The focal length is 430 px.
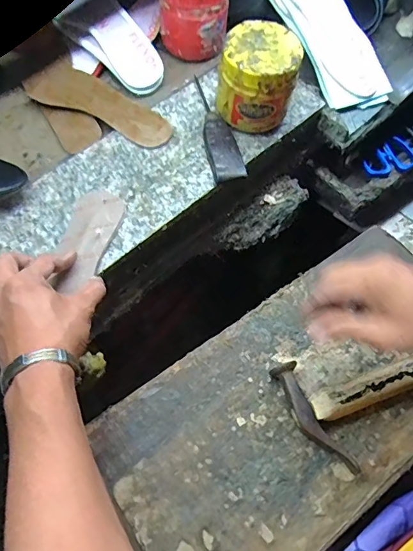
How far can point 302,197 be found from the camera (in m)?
0.636

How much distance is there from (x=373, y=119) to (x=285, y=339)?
349 millimetres

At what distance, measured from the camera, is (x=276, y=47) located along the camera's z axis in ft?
1.641

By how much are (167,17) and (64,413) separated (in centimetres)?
54.4

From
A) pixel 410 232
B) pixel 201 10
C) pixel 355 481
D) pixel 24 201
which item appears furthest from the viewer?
pixel 410 232

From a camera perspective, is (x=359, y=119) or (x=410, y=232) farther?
(x=410, y=232)

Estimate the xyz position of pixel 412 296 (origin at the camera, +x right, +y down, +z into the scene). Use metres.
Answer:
(0.172, 0.017, 0.362)

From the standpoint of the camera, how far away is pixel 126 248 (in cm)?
49.8

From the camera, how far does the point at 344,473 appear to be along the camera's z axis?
46.4 centimetres

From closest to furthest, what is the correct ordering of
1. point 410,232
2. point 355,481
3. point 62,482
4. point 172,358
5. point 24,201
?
point 62,482 → point 355,481 → point 24,201 → point 410,232 → point 172,358

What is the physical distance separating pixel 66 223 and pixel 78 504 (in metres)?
0.318

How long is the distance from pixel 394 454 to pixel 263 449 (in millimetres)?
144

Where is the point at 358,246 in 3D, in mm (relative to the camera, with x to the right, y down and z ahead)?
(223, -42, 634)

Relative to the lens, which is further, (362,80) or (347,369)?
(362,80)

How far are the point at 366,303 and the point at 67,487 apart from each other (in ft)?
0.901

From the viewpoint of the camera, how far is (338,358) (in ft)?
1.733

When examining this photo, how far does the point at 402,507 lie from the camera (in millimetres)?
464

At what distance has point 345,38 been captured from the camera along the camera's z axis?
2.033ft

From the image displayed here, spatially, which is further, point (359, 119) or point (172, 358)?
point (172, 358)

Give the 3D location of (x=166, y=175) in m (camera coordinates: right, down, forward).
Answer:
(-0.050, -0.124, 0.539)

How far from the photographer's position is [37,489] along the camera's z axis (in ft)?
0.931

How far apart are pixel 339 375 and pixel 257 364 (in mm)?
98

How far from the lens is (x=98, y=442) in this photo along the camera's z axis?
47.6 cm
